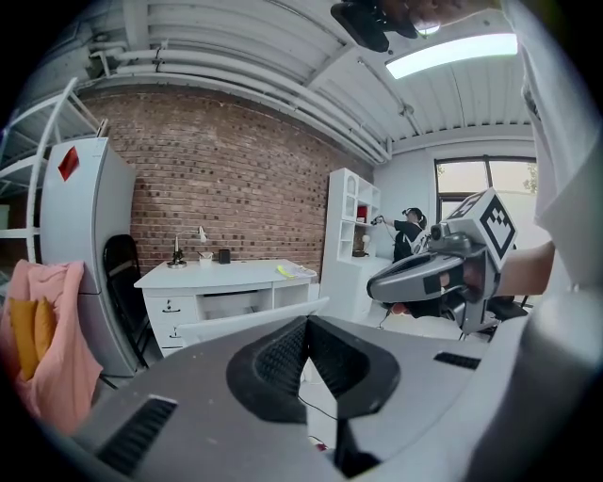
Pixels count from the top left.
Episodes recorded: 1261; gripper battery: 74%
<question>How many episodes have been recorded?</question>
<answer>1261 episodes</answer>
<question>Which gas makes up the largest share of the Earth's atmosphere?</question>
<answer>Nitrogen</answer>
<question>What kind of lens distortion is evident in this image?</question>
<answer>The image shows strong fisheye distortion, with curved lines and dark corners.</answer>
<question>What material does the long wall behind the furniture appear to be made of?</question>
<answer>The long wall appears to be made of reddish-brown brick.</answer>
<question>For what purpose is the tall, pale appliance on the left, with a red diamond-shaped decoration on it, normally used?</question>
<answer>It appears to be a refrigerator, which is normally used to keep food and drinks cold.</answer>
<question>depth of the point at (336, 233)
I need it in m. Number only.</question>
<answer>1.73</answer>
<question>Which is the more distant of the point at (239, 146) and the point at (364, 240)?</question>
<answer>point at (364, 240)</answer>
<question>Of the two, the point at (283, 219) and the point at (264, 320), which is closest to the camera?</question>
<answer>point at (264, 320)</answer>
<question>Is the distance from the camera to the white desk @ (226, 276) greater than the distance to the point at (383, 196)?</question>
<answer>Nope</answer>
